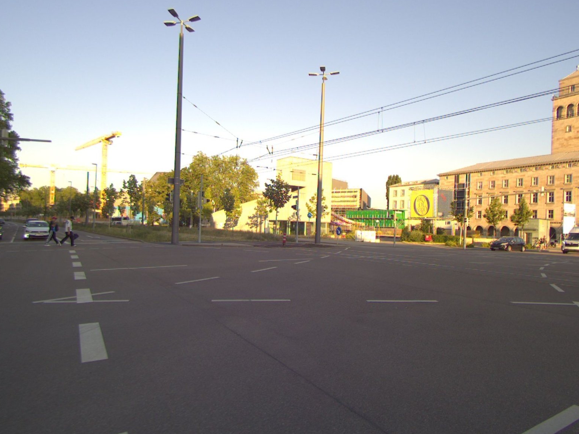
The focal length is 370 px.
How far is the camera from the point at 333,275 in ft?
34.2

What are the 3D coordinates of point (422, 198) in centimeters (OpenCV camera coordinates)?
(2154, -285, 6099)

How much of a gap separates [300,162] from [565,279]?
5627cm

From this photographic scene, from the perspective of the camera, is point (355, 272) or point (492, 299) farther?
point (355, 272)

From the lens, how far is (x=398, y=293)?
791 centimetres

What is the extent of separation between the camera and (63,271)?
9536 mm

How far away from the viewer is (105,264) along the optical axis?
450 inches

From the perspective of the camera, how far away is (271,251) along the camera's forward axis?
1776cm

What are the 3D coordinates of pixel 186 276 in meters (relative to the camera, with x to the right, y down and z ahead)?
(-2.67, 1.48, 9.37)

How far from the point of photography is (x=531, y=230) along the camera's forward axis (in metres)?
57.8

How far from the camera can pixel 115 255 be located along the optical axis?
13.9 metres

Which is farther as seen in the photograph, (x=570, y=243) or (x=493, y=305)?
(x=570, y=243)

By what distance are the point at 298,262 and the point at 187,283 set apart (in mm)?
5429

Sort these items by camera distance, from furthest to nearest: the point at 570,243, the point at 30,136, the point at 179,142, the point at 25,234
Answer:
1. the point at 570,243
2. the point at 25,234
3. the point at 179,142
4. the point at 30,136

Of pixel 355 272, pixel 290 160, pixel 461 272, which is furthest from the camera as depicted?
pixel 290 160

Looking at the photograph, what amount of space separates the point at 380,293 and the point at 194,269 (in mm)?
5521

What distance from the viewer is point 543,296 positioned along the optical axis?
8.23 m

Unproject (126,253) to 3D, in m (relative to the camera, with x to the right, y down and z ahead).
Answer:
(-6.79, 1.47, 14.92)

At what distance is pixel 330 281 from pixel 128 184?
32121 mm

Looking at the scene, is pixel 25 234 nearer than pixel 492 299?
No

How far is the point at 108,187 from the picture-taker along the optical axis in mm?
44502

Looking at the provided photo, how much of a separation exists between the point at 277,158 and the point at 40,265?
58349mm

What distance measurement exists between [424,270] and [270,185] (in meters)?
25.0
